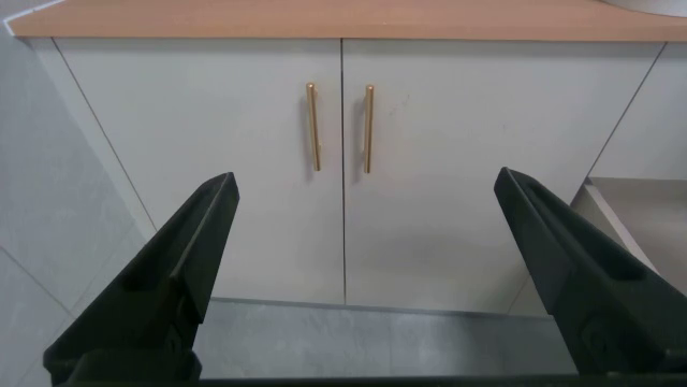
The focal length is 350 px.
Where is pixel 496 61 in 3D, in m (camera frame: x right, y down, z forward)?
(0.190, -0.167, 0.426)

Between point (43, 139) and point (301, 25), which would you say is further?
point (43, 139)

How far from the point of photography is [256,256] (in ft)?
2.41

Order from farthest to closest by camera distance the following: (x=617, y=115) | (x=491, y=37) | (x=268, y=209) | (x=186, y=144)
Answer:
(x=268, y=209)
(x=186, y=144)
(x=617, y=115)
(x=491, y=37)

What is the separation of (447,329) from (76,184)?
2.810ft

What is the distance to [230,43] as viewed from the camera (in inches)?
17.14

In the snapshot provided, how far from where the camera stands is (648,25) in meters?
0.39

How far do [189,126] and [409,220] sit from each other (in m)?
0.40

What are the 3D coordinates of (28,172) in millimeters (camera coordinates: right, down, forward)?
(-427, -34, 470)

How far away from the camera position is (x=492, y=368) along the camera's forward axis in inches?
32.73

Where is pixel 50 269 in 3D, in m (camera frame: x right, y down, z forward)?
(-0.431, 0.106, 0.511)

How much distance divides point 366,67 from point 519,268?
51.5 centimetres

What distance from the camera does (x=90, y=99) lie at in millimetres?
510

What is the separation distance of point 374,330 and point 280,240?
391mm

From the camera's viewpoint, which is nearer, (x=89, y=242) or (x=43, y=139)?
(x=43, y=139)

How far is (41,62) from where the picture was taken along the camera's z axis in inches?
18.90

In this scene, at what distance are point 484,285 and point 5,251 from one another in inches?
31.82

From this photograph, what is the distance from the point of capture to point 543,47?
0.41 metres

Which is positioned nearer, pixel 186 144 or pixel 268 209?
pixel 186 144

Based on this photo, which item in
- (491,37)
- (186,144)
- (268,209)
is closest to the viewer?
(491,37)

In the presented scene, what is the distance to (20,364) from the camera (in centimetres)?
47.0

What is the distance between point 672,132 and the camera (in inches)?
18.79

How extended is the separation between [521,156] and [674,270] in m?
0.46
